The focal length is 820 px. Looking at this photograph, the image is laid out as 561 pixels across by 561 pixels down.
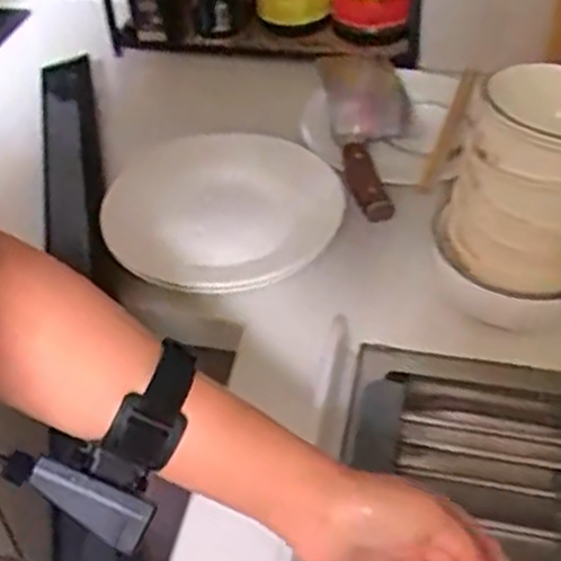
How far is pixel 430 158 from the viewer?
81.3 cm

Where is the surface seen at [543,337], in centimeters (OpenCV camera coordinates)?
(20.4, 4.4, 64.6)

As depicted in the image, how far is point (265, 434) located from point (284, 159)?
462mm

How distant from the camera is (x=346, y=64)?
3.343 ft

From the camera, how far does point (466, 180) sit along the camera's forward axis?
24.71 inches

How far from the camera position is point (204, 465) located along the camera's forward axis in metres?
0.432

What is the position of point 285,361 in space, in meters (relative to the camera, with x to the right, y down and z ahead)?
(0.004, 0.067, 0.692)

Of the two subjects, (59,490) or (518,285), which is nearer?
(59,490)

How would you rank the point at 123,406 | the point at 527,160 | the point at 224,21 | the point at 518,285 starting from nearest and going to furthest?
1. the point at 123,406
2. the point at 527,160
3. the point at 518,285
4. the point at 224,21

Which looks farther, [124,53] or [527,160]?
[124,53]

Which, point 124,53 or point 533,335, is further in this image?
point 124,53

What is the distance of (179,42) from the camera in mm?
1060

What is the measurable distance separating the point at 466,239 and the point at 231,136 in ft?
1.163

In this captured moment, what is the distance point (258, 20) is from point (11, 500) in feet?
2.392

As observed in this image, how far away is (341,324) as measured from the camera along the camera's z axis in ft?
2.283

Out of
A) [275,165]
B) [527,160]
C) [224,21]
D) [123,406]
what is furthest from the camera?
[224,21]

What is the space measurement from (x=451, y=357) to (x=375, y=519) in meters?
0.258

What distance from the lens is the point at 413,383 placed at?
2.211 ft

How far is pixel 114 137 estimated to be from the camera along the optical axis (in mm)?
1019

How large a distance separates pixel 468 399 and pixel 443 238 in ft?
0.438

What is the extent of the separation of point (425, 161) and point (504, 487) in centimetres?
32.1

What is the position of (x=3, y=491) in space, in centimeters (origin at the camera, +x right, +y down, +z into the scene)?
(-37.0, 28.2, 110.1)

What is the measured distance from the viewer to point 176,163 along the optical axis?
971mm
